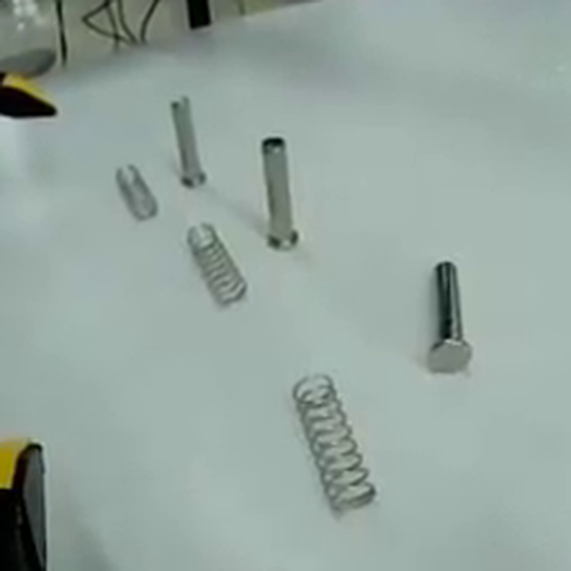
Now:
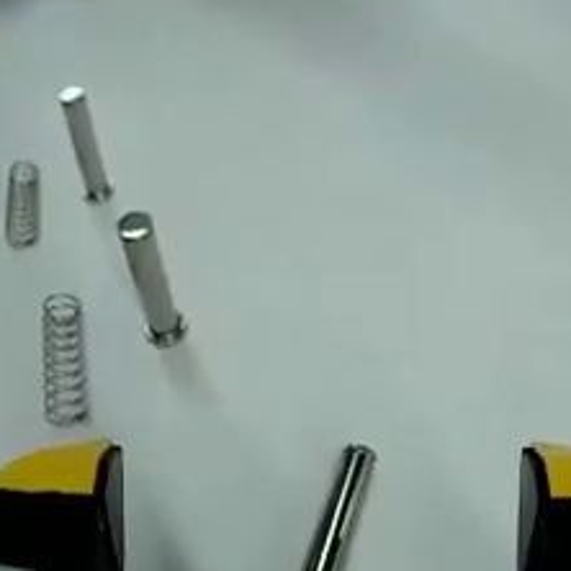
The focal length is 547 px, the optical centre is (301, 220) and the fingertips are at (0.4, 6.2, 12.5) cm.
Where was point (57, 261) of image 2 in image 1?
[181, 220]
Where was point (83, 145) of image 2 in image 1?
[184, 137]
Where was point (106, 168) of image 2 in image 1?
[192, 167]
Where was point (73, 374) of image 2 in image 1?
[228, 272]
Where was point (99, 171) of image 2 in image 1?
[194, 159]
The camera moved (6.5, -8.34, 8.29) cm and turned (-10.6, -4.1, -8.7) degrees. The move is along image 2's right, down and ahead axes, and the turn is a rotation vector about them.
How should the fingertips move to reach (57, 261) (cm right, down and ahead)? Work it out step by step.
In image 1: (181, 220)
Lens distortion: too large to triangulate
Depth ≈ 22.7 cm
Right of the camera ≈ -10.9 cm
Down from the camera ≈ 1.8 cm
From the fingertips = (right, down, depth) - fingertips = (-10.9, 1.8, 22.7) - (0.4, 6.2, 12.5) = (-11.3, -4.4, 10.2) cm
If I closed now, would that point be between the fingertips? no
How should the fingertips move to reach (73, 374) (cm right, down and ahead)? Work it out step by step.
In image 1: (228, 272)
Lens distortion: noticeable, but triangulation still works here
Corrected for the turn = (228, 272) rotated by (10.6, 4.1, 8.7) degrees = (268, 162)
Shift in y = 162 - 374 = -212 px
Pixels from centre = 162 - 220 = -58 px
Depth = (focal length * move down - pixels from centre * move ahead) / shift = (547 * (-8.34) - (-58) * 8.29) / (-212) = (-4561.98 - (-480.82)) / (-212) = -4081.16 / (-212) = 19.3 cm
Right of the camera ≈ -8.8 cm
Down from the camera ≈ 5.9 cm
From the fingertips = (right, down, depth) - fingertips = (-8.8, 5.9, 19.3) - (0.4, 6.2, 12.5) = (-9.2, -0.3, 6.8) cm
If I closed now, would that point be between the fingertips? no
